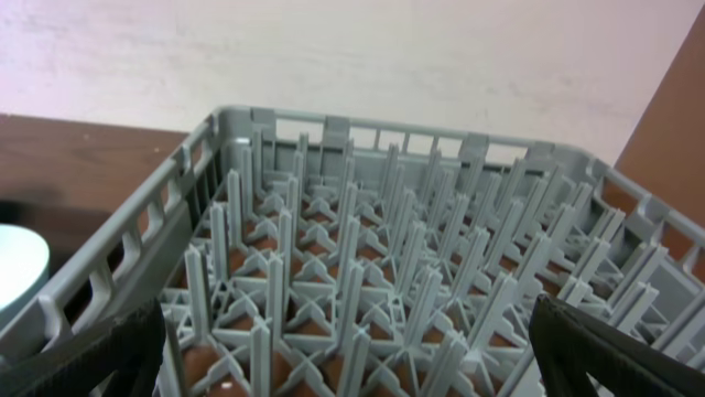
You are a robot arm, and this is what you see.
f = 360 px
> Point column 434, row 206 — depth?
Its depth is about 41.3 cm.
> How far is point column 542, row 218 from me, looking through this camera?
The depth is 46.7 cm.
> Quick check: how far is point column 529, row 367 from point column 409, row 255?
roughly 11.6 cm
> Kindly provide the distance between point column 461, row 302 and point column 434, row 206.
It comes to 12.4 cm.
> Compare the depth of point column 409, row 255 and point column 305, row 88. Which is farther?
Point column 305, row 88, it's more distant.
